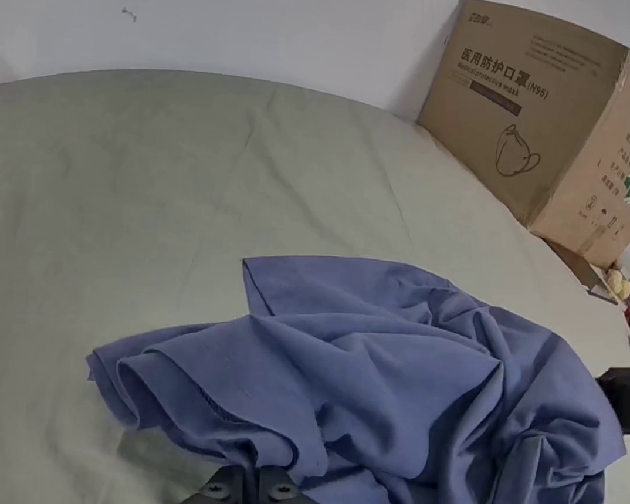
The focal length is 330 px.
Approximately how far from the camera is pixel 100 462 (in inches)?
4.64

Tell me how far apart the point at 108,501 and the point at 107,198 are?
10.55 inches

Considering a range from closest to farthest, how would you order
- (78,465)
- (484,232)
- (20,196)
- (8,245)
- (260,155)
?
(78,465) → (8,245) → (20,196) → (260,155) → (484,232)

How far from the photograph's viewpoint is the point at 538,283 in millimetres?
459

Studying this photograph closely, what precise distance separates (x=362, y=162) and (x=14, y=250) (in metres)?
0.478

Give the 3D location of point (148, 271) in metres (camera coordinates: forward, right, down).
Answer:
(0.226, -0.122, 0.011)

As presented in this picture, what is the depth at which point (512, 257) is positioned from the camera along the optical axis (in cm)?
48.4

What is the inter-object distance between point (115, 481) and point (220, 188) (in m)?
0.290

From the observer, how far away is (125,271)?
0.218 m

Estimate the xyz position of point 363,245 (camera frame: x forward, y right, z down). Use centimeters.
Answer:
(34.0, 4.9, -0.7)

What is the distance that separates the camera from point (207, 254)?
25.8 centimetres

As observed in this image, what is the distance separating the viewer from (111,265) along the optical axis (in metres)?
0.218

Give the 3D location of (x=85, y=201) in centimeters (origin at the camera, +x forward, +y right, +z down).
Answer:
(26.6, -21.4, -5.9)

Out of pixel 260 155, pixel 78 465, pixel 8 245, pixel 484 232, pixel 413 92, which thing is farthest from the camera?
pixel 413 92

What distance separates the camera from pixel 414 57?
3.139 ft

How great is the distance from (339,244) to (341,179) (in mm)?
153

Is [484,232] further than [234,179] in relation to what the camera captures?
Yes

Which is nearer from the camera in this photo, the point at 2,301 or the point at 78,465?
the point at 78,465

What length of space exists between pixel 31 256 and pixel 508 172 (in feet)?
2.917

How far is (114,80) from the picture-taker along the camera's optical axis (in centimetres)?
64.0

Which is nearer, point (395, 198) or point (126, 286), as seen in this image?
point (126, 286)

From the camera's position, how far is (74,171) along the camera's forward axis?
30.2 centimetres

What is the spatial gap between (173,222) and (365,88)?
927mm
